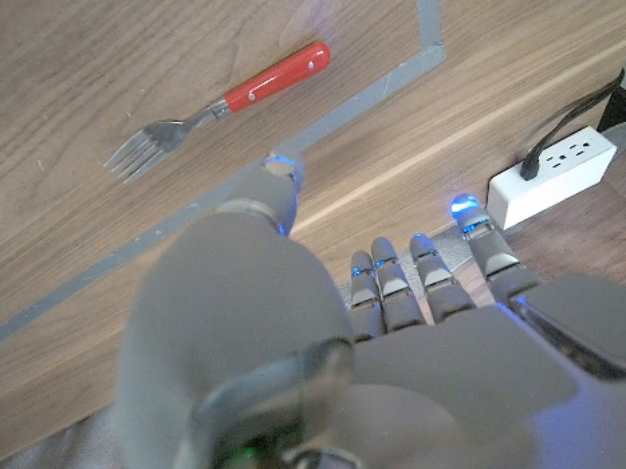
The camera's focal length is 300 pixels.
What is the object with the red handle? It is a fork with metal tines.
Depth reading at the fork at 215,110? The depth of the fork at 215,110 is 0.244 m.
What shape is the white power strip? A rectangular box
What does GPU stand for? Graphics processing unit
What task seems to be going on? The robot hand seems to be reaching to pick up a fork from the wooden surface.
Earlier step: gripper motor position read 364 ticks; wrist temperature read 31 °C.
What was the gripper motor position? 364 ticks
